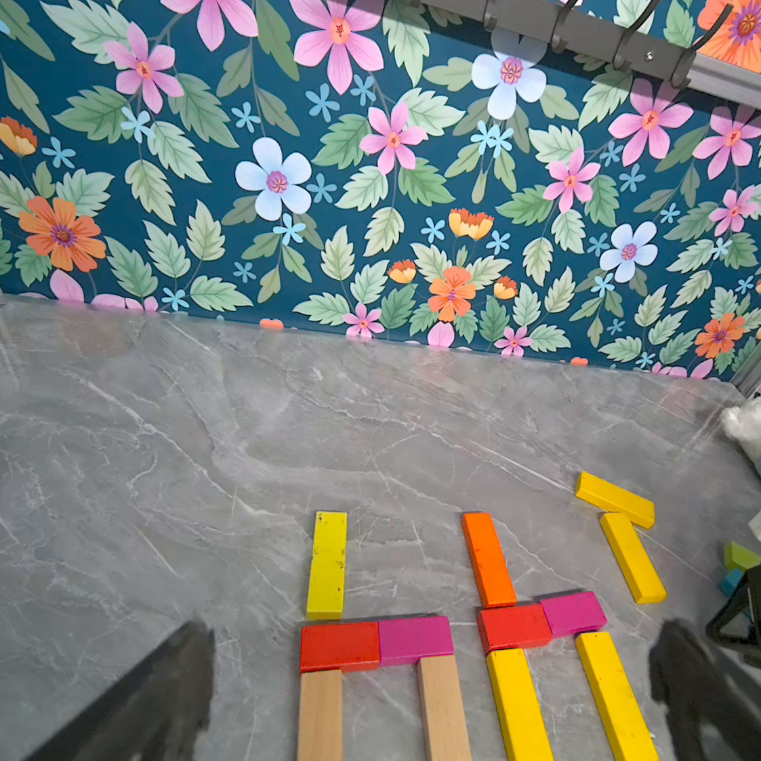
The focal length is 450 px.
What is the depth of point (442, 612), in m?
0.405
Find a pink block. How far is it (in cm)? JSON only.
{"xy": [418, 638], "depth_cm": 37.2}
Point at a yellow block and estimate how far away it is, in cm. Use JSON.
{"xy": [612, 691], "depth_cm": 37.8}
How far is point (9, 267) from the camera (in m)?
0.561
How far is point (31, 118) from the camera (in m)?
0.473
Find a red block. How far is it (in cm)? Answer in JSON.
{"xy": [337, 646], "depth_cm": 35.1}
